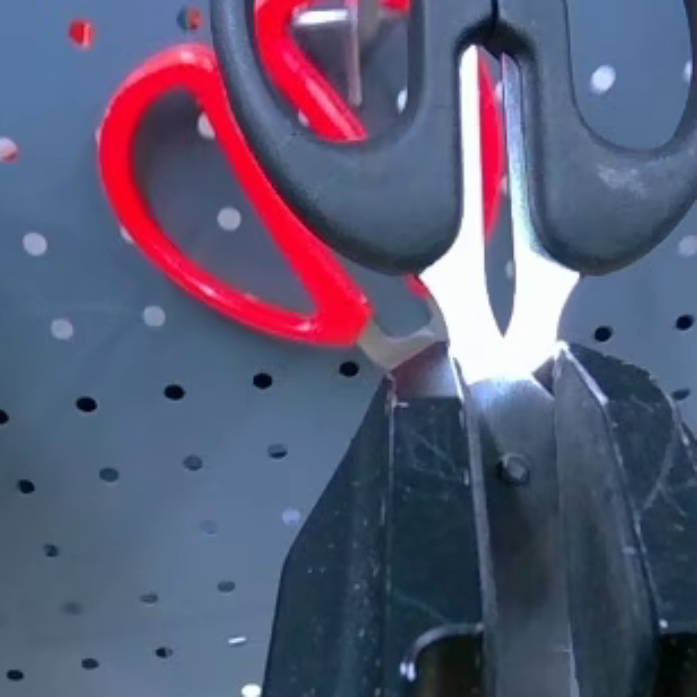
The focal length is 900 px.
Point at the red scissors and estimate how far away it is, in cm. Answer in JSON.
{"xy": [340, 320], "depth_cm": 22.7}
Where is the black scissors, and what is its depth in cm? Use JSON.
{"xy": [392, 200], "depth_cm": 9.4}
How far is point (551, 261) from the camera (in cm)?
10.0
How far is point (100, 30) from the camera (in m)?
0.203
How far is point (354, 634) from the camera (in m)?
0.063
